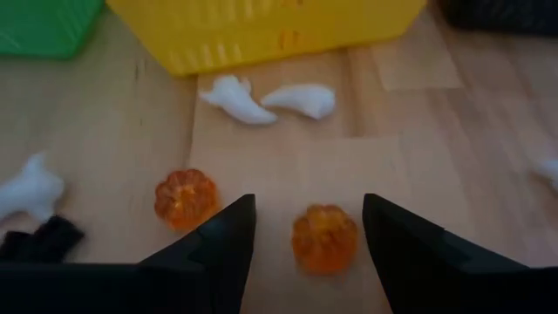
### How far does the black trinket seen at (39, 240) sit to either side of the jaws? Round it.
It comes to 9 centimeters to the left.

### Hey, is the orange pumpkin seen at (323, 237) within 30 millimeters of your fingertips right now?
Yep.

